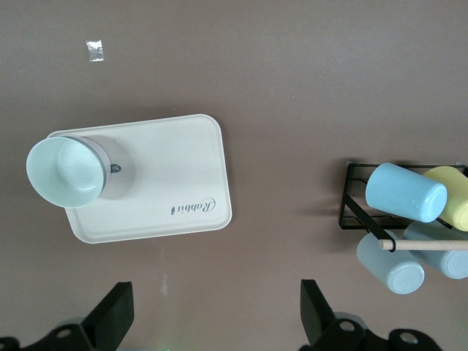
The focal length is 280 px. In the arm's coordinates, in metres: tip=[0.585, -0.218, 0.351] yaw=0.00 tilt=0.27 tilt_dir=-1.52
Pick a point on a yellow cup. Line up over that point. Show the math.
Yellow cup: at (450, 177)
Going straight down, the gripper lands at: (226, 142)
Error right in the image ≈ 0.340 m
Error up in the image ≈ -0.038 m
Image right, in the arm's axes = (cos(yaw), sin(yaw)) = (cos(0.00), sin(0.00)) = (1.000, 0.000)
Image up, in the arm's axes = (-sin(yaw), cos(yaw)) = (0.000, 1.000)
Move = error right × image right + error up × image up = 0.340 × (1.000, 0.000) + (-0.038) × (0.000, 1.000) = (0.340, -0.038) m
New position = tip + move = (0.585, -0.218) + (0.340, -0.038) = (0.925, -0.256) m
Length of the move = √(0.340² + (-0.038)²) = 0.342 m
Lined up to begin with (within 0.02 m)? 0.342 ≥ 0.02, so no
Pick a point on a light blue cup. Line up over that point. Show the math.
Light blue cup: at (398, 191)
Going straight down, the gripper lands at: (226, 142)
Error right in the image ≈ 0.242 m
Error up in the image ≈ -0.045 m
Image right, in the arm's axes = (cos(yaw), sin(yaw)) = (cos(0.00), sin(0.00)) = (1.000, 0.000)
Image up, in the arm's axes = (-sin(yaw), cos(yaw)) = (0.000, 1.000)
Move = error right × image right + error up × image up = 0.242 × (1.000, 0.000) + (-0.045) × (0.000, 1.000) = (0.242, -0.045) m
New position = tip + move = (0.585, -0.218) + (0.242, -0.045) = (0.827, -0.263) m
Length of the move = √(0.242² + (-0.045)²) = 0.246 m
Lined up to begin with (within 0.02 m)? 0.246 ≥ 0.02, so no
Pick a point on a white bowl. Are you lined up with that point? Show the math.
White bowl: at (67, 167)
Going straight down, the gripper lands at: (226, 142)
Error right in the image ≈ -0.275 m
Error up in the image ≈ -0.032 m
Image right, in the arm's axes = (cos(yaw), sin(yaw)) = (cos(0.00), sin(0.00)) = (1.000, 0.000)
Image up, in the arm's axes = (-sin(yaw), cos(yaw)) = (0.000, 1.000)
Move = error right × image right + error up × image up = -0.275 × (1.000, 0.000) + (-0.032) × (0.000, 1.000) = (-0.275, -0.032) m
New position = tip + move = (0.585, -0.218) + (-0.275, -0.032) = (0.310, -0.250) m
Length of the move = √((-0.275)² + (-0.032)²) = 0.277 m
Lined up (within 0.02 m)? 0.277 ≥ 0.02, so no
